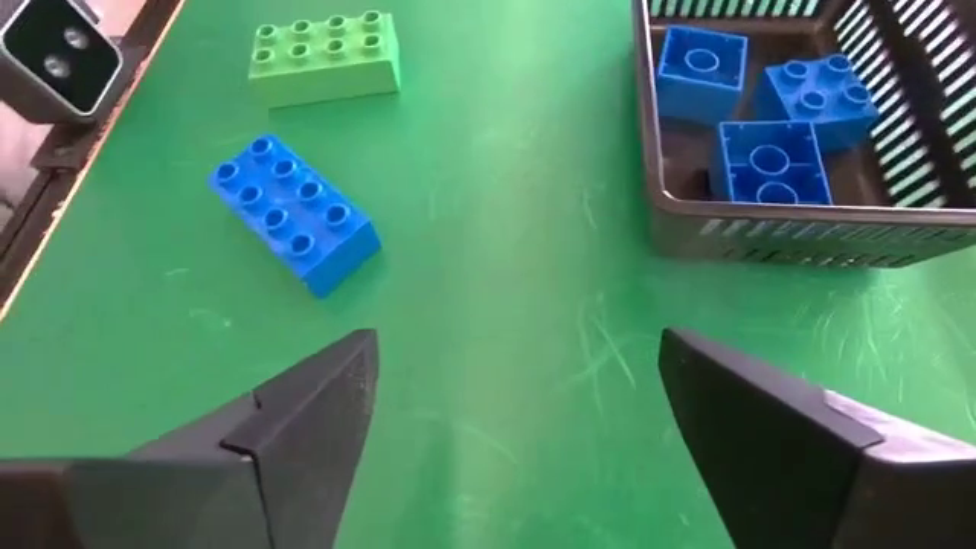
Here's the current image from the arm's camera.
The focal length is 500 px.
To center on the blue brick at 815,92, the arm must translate right.
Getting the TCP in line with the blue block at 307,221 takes 7.5 cm to the left and 1.0 cm up.
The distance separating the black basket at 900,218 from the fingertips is 10.3 cm.
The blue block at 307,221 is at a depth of 17.9 cm.
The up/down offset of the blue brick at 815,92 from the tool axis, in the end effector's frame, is 5.4 cm up.
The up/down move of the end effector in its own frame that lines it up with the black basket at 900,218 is 2.4 cm up.
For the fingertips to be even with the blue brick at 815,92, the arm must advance 10.0 cm.
